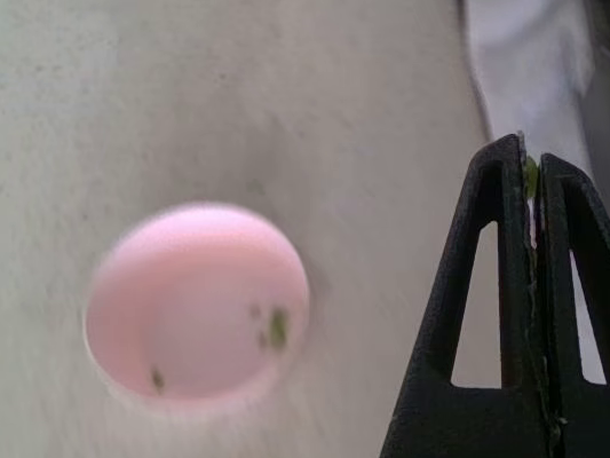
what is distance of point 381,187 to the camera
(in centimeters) ~50.3 cm
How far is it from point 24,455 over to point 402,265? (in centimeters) ~23.3 cm
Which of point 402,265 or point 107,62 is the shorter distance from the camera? point 402,265
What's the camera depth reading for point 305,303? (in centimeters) ~45.4 cm
